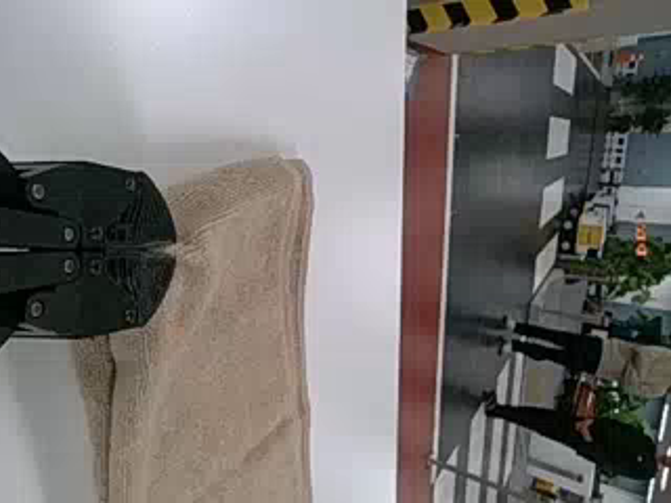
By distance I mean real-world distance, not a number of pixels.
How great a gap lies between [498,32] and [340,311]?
2159mm

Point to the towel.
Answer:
[229, 315]

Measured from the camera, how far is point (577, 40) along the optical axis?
228.1 cm

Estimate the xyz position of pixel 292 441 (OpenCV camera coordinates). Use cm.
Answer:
(-3.5, 15.6, 37.2)

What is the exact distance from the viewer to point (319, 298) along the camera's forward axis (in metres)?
0.414

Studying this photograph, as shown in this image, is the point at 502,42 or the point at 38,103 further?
the point at 502,42

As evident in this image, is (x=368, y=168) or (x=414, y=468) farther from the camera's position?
(x=414, y=468)

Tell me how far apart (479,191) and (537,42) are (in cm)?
149.4

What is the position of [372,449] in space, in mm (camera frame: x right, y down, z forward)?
(44, 236, 542)

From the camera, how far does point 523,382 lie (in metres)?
6.594

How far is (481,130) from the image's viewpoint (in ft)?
11.691

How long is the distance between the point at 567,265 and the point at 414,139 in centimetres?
675.5

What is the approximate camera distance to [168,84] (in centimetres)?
26.2

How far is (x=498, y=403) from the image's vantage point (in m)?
5.318

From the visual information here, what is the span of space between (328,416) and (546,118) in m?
6.227

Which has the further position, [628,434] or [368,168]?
[628,434]

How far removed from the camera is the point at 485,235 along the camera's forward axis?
4047 mm

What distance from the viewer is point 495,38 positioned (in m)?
2.257
